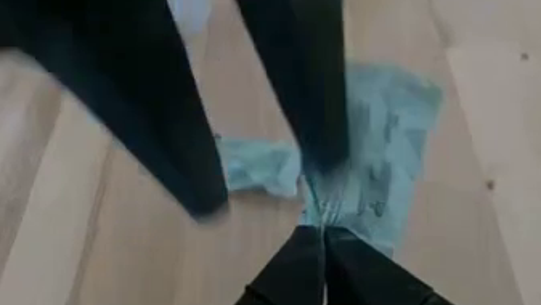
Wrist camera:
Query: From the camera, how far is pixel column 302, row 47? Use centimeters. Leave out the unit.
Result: 10.2
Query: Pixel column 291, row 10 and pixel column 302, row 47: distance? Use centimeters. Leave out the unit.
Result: 0.7
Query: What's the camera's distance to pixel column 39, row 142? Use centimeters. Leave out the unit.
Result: 31.2
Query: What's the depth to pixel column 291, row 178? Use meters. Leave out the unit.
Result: 0.247
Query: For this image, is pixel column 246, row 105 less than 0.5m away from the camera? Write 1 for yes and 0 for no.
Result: 1
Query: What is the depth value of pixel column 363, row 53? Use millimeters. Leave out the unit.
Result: 295
